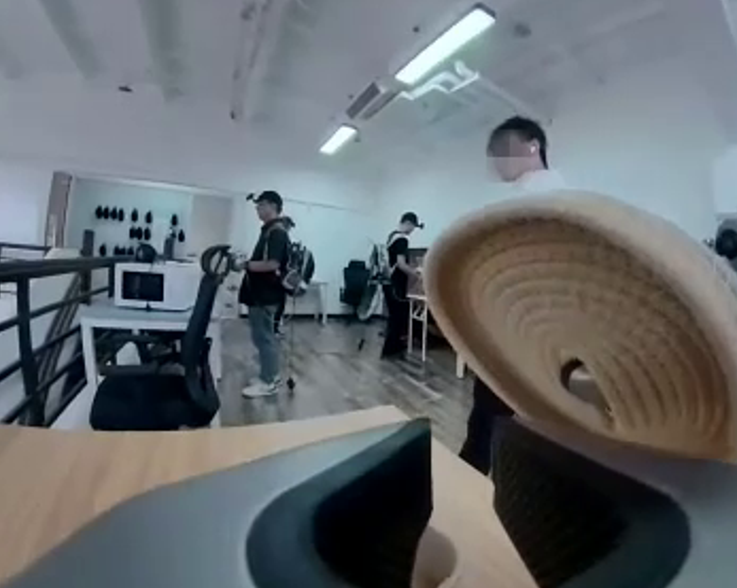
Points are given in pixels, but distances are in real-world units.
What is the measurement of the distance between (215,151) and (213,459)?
5899mm

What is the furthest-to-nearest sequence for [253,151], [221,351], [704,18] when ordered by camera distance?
[253,151]
[221,351]
[704,18]

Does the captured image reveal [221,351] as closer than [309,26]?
No

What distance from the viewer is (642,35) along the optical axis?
146.4 cm

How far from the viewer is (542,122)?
271.6cm

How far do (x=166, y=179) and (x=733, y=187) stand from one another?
7105 mm

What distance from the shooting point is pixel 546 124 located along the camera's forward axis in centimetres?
272.9

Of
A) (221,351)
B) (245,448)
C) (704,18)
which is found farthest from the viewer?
(221,351)

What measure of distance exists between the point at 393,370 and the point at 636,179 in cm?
300.8

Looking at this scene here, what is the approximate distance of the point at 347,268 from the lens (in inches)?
233.74

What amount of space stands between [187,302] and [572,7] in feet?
11.191

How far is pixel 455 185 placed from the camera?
4166 mm

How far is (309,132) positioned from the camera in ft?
17.906

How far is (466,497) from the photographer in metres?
0.469

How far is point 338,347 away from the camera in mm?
4256

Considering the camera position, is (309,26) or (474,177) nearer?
(309,26)

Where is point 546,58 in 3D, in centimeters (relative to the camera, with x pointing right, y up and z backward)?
(154.0, 221.1, -220.1)

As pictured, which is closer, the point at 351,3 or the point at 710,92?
the point at 710,92

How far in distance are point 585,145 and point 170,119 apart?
617.9cm

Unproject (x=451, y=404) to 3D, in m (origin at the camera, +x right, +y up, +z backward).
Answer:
(0.664, -0.943, -2.589)

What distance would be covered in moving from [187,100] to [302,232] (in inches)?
120.49

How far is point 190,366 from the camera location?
1.421 metres

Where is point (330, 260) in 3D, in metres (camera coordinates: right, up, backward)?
(-0.706, 0.615, -5.982)
